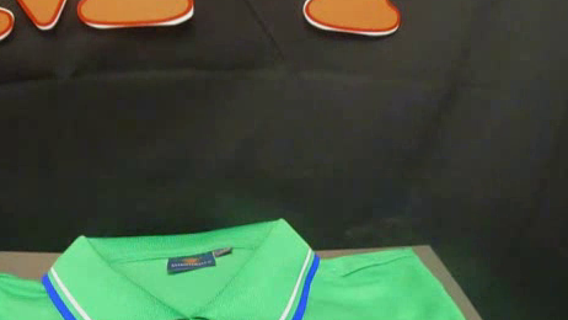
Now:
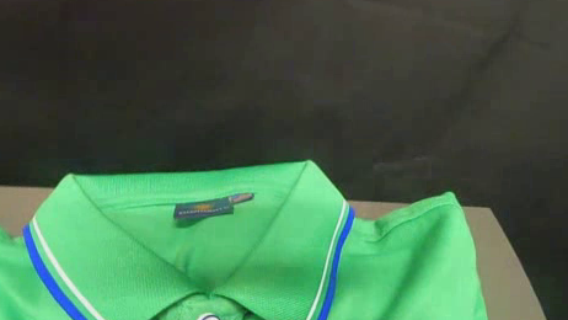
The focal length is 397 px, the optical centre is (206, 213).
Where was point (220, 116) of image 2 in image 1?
[195, 190]
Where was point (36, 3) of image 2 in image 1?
[25, 88]
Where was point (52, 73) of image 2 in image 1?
[41, 154]
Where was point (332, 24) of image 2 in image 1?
[288, 97]
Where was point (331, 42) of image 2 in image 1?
[288, 114]
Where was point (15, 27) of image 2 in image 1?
[6, 111]
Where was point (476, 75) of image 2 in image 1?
[427, 126]
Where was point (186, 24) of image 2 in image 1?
[158, 107]
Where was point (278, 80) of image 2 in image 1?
[244, 153]
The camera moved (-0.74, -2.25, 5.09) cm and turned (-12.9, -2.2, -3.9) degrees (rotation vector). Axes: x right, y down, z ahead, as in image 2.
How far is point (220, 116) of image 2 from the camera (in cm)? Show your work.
Same point in image 1: (195, 190)
Lens distortion: too large to triangulate
Estimated depth ≈ 59.3 cm
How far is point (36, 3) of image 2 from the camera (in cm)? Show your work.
Same point in image 1: (25, 88)
Lens distortion: too large to triangulate
Estimated depth ≈ 42.8 cm
